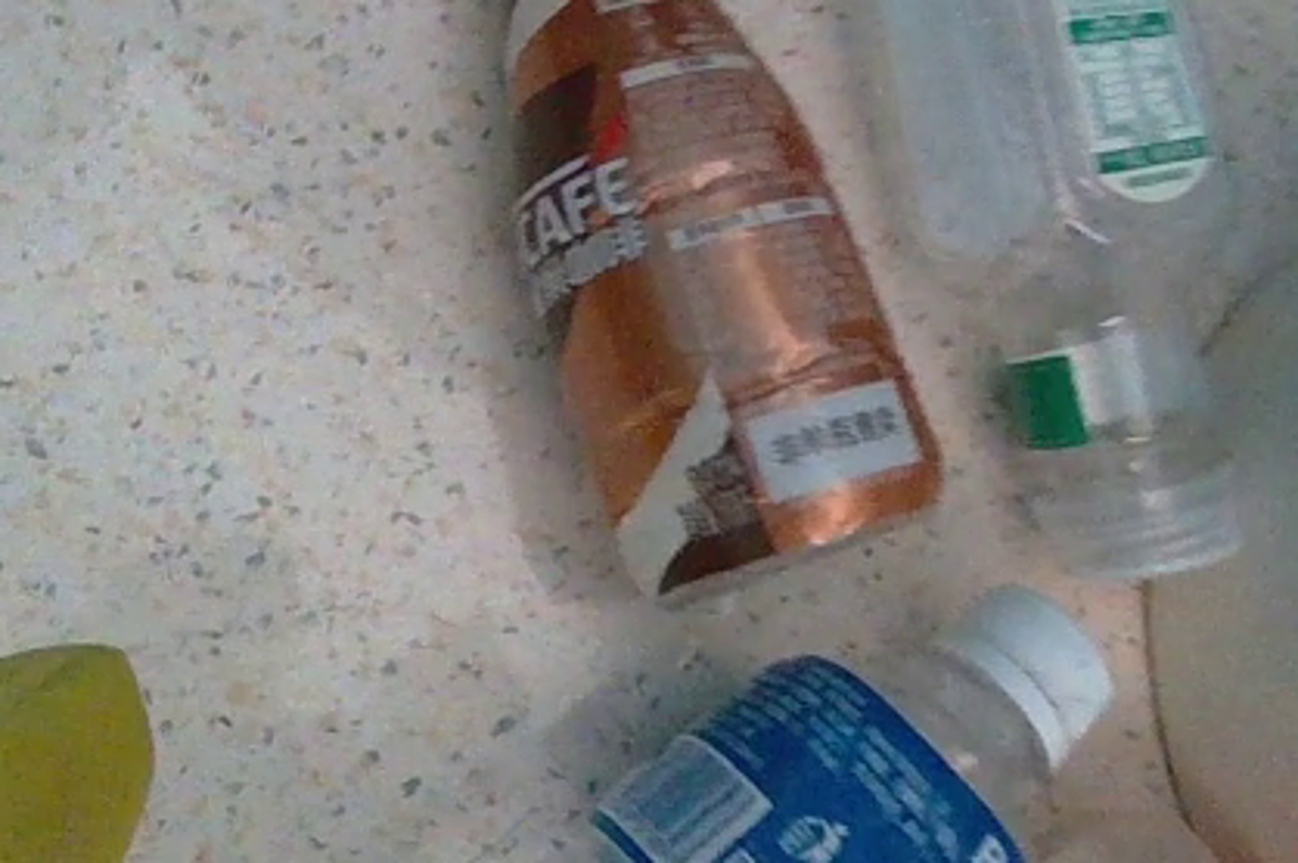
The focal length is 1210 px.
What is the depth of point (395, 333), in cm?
23.0
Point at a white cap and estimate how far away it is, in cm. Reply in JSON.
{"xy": [1013, 637], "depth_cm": 21.7}
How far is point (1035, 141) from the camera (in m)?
0.231
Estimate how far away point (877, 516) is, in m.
0.190
